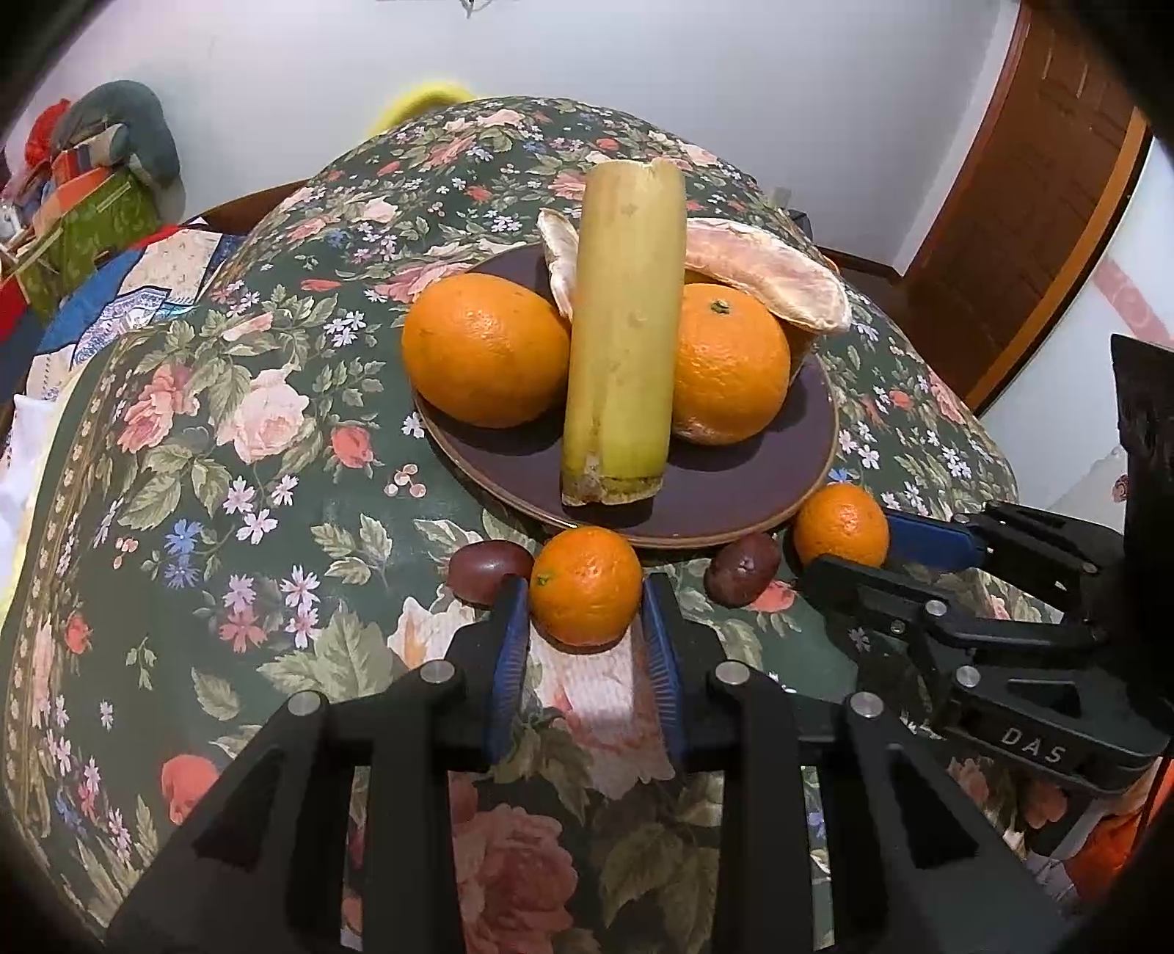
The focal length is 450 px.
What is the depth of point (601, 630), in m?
0.114
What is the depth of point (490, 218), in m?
0.324
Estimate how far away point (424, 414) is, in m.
0.154
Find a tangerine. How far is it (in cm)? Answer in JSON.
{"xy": [486, 346], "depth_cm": 13.2}
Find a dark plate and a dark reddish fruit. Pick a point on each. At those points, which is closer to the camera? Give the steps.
Dark plate: pixel (719, 494), depth ~ 16.8 cm
Dark reddish fruit: pixel (478, 568), depth ~ 12.5 cm
Depths: 12.5 < 16.8
Closer to the camera: dark reddish fruit
